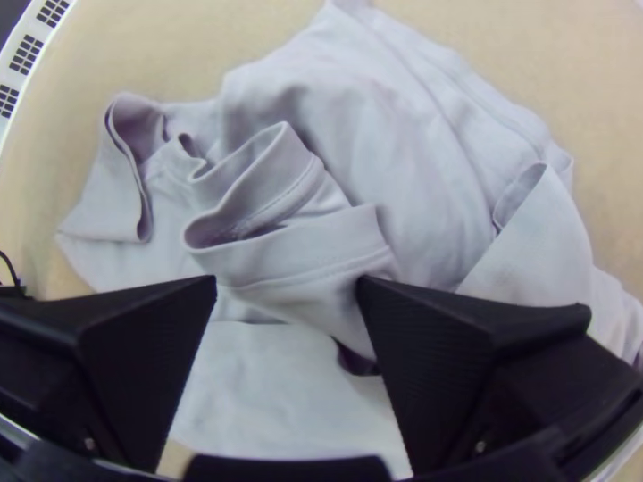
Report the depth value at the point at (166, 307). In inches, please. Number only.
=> 2.7
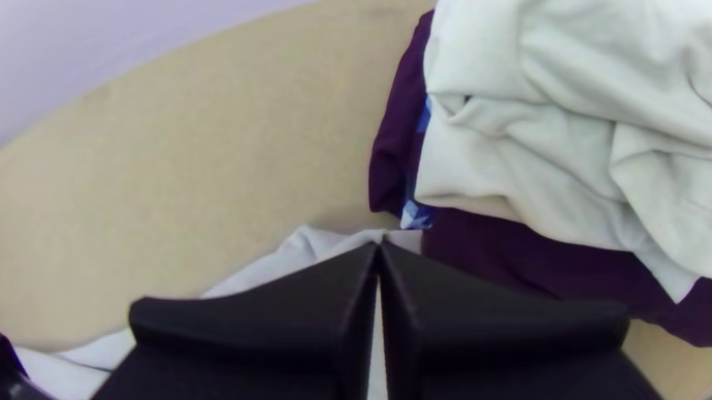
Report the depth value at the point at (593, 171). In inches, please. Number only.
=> 5.0
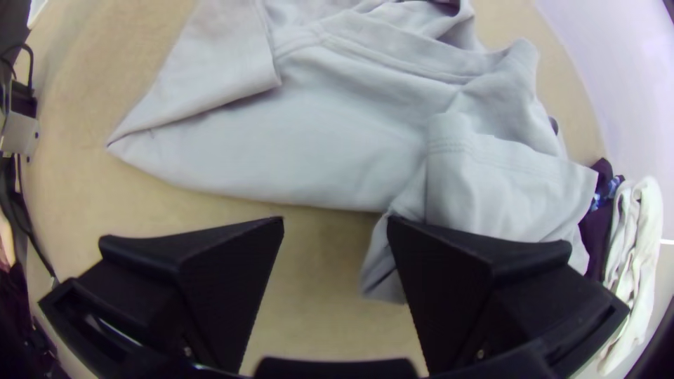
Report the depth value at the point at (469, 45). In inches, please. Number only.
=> 5.7
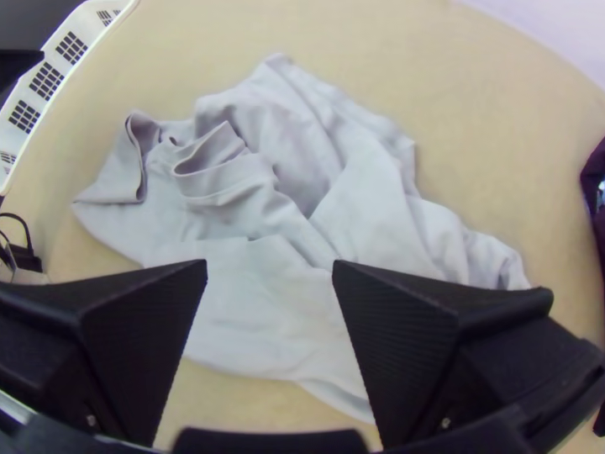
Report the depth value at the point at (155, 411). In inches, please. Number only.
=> 2.5
